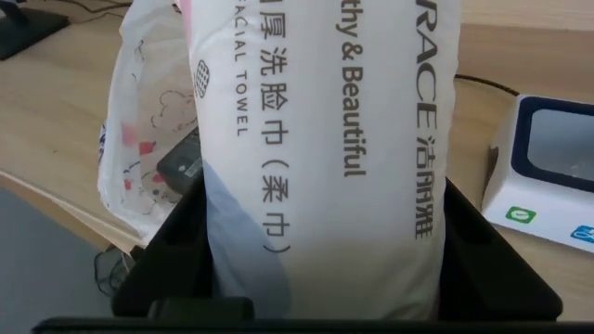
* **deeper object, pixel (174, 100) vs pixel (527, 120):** pixel (174, 100)
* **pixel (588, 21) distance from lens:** 41.3 cm
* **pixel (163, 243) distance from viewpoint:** 8.1 cm
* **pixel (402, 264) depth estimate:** 7.7 cm
